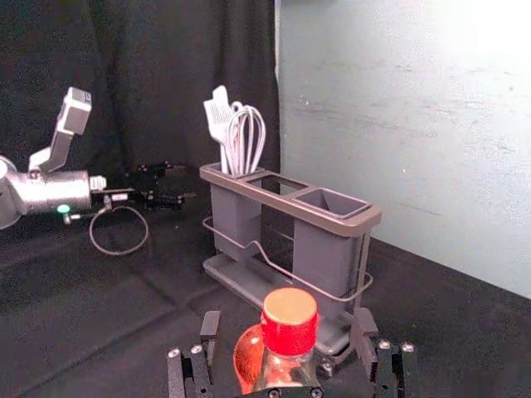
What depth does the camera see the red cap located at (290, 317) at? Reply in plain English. In this image, the depth of the red cap located at (290, 317) is roughly 15.8 cm.
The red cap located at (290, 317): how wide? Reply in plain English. The red cap located at (290, 317) is approximately 2.8 cm in width.
